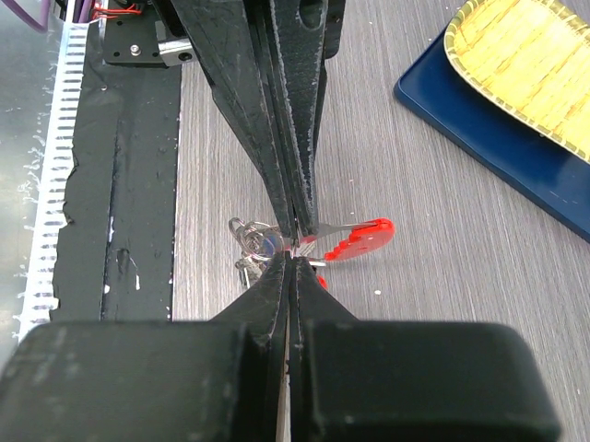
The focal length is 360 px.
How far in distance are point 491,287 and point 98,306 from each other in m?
0.37

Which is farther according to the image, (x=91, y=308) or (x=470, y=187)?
(x=470, y=187)

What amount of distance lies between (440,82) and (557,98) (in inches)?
5.03

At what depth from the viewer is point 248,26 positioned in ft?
0.33

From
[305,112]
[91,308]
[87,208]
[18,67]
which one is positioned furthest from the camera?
[18,67]

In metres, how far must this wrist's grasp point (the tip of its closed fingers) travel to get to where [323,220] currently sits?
0.21

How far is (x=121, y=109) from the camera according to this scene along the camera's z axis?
0.37 meters

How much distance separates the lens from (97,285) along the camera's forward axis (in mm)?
319

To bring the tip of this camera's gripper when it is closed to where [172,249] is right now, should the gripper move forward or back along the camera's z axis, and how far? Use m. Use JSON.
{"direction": "forward", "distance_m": 0.187}

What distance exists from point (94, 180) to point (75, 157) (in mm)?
32

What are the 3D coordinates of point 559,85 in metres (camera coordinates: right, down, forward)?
(0.295, -0.152, 0.401)

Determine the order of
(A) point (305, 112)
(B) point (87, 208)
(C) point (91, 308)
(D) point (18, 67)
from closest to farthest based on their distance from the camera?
(A) point (305, 112) < (C) point (91, 308) < (B) point (87, 208) < (D) point (18, 67)

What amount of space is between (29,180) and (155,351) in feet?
1.29

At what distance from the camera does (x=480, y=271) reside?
35.2cm

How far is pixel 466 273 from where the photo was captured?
350mm

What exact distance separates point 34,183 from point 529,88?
526 mm

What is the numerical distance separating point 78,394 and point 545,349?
16.18 inches

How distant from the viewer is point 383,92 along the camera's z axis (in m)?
0.40

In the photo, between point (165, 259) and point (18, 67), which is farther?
point (18, 67)

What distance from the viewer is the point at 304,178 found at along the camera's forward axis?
0.423 feet

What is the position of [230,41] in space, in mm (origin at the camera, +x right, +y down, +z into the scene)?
(-19, -51, 103)

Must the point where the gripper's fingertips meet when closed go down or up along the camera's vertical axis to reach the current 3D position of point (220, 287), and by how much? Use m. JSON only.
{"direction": "down", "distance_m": 0.043}

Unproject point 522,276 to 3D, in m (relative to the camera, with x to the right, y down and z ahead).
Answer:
(0.223, 0.056, 0.354)

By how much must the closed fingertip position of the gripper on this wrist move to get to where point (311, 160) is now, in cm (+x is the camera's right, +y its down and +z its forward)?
(0.8, -3.9, -2.3)

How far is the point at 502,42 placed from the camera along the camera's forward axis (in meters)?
0.41

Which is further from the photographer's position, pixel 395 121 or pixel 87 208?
pixel 395 121

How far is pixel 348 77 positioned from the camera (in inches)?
15.71
